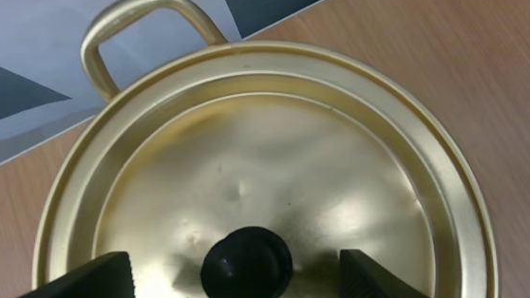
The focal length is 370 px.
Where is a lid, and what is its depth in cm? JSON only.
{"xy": [286, 143], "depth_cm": 14.9}
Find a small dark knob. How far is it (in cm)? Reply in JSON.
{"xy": [246, 270], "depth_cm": 12.2}
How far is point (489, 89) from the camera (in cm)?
20.6
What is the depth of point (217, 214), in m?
0.148
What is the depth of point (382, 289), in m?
0.085
